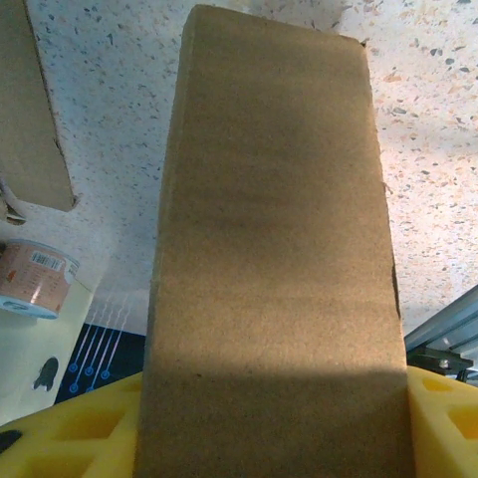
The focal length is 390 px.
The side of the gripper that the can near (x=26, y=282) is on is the left.
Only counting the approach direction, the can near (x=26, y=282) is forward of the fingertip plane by 0.259 meters.
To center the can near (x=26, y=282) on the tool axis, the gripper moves 0.256 meters to the left and 0.133 meters down.
